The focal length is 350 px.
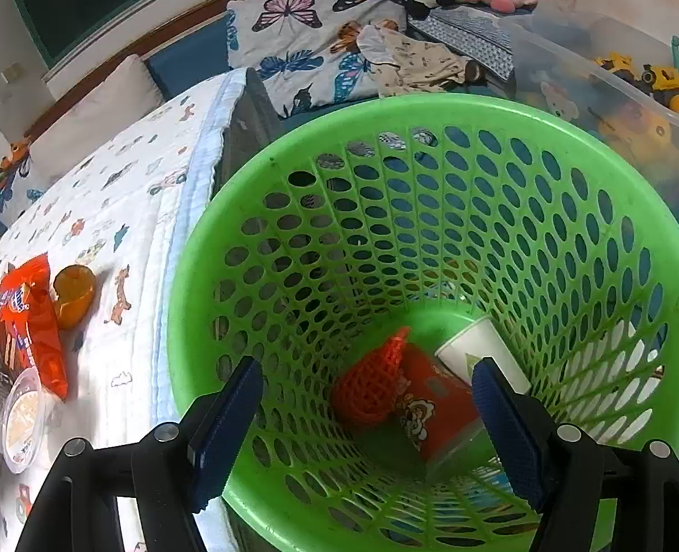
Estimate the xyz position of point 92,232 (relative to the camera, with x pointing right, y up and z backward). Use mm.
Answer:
(-248, 42, -281)

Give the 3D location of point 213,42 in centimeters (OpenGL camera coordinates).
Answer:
(-45.0, 79.0, -93.3)

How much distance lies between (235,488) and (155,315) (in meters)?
0.118

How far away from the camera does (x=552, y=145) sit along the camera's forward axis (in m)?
0.180

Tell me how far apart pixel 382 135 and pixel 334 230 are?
0.082 metres

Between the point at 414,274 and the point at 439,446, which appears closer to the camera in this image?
the point at 439,446

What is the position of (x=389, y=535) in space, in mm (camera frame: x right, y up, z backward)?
(17, -102, -107)

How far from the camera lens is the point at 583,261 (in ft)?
0.646

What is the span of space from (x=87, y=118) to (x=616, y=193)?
136.7cm

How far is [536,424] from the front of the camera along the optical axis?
0.237 ft

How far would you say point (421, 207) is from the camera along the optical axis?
10.85 inches

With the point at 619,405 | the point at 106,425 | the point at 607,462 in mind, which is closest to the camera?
the point at 607,462

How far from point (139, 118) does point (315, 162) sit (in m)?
1.086

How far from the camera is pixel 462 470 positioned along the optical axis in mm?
241

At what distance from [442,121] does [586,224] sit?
121mm

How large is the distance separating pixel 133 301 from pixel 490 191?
0.266 meters

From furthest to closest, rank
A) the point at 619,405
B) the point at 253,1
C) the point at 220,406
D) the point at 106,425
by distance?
1. the point at 253,1
2. the point at 106,425
3. the point at 619,405
4. the point at 220,406

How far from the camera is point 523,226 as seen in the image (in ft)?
0.789

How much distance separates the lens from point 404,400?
0.285 meters

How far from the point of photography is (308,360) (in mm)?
285

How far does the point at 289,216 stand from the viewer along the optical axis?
0.233m

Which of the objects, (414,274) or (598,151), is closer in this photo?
(598,151)

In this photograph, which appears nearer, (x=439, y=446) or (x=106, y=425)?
(x=106, y=425)
